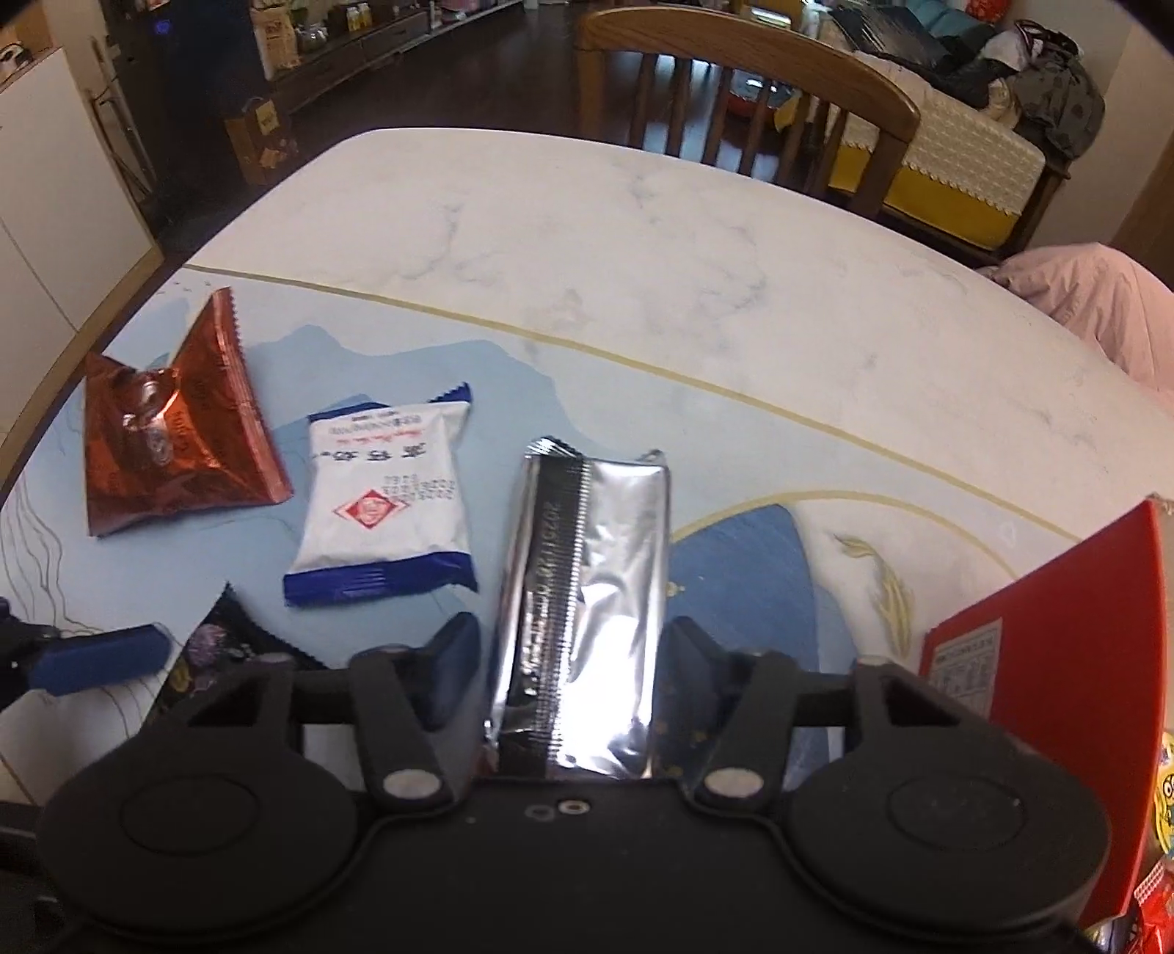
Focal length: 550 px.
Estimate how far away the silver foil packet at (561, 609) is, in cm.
15.6
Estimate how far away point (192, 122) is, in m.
1.205
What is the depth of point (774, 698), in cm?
7.7
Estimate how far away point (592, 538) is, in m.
0.160
